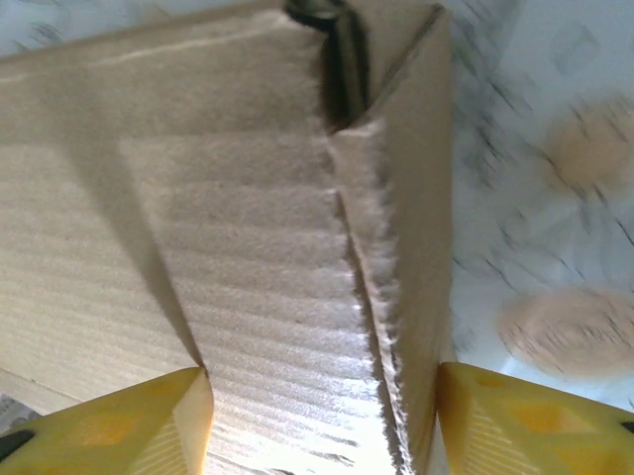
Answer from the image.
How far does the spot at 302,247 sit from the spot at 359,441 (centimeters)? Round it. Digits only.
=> 5
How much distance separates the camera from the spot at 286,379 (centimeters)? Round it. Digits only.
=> 8
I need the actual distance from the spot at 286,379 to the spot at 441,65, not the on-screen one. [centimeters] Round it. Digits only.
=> 7
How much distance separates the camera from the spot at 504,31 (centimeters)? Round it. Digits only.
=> 7
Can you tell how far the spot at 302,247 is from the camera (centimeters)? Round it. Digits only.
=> 6
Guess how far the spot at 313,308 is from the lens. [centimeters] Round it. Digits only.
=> 7
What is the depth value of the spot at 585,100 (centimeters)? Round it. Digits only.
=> 7
